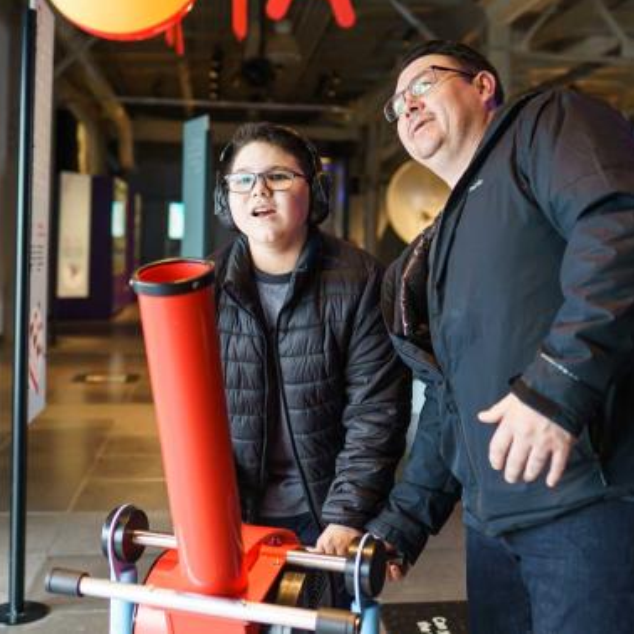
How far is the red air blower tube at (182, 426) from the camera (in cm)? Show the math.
Edges: (171, 257), (207, 594)
Physical size ≈ 35.5 cm
Size in the image = √((207 − 171)² + (594 − 257)²) = 339 px
Focal length ≈ 990 px
Distance = focal length × physical size ÷ size in the image = 990 × 35.5 ÷ 339 = 103.7 cm
